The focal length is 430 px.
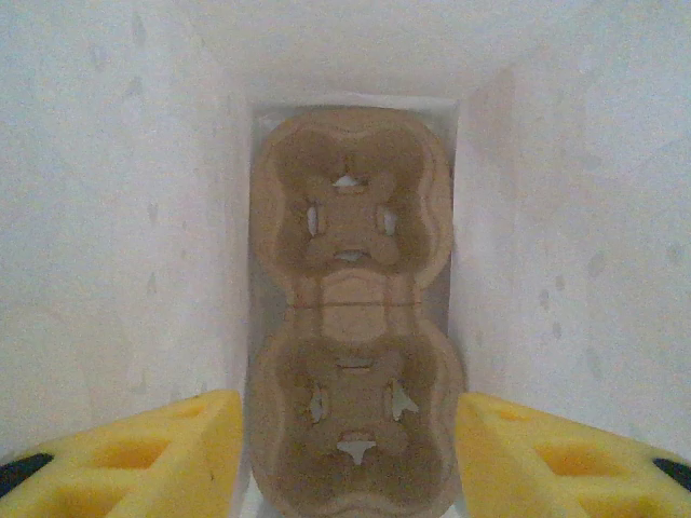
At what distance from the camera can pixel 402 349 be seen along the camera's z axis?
0.234 meters

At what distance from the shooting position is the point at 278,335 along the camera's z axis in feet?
0.723

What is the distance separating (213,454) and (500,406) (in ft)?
0.179

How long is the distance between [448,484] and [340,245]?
0.137 meters

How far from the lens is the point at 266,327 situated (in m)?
0.255

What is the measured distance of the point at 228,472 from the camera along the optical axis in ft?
0.278

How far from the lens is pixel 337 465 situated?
0.230m

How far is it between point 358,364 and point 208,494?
0.592 ft

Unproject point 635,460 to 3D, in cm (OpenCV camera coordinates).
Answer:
(4.4, 3.0, 6.3)

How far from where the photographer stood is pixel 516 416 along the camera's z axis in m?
0.078

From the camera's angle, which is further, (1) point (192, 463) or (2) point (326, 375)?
(2) point (326, 375)

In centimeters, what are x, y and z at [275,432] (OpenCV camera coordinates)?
(-3.3, 8.6, 21.0)

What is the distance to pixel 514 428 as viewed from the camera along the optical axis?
0.238 ft

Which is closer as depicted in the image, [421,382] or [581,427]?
[581,427]

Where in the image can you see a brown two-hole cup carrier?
(351, 324)

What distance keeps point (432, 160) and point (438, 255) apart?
50 mm

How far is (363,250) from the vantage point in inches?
9.96
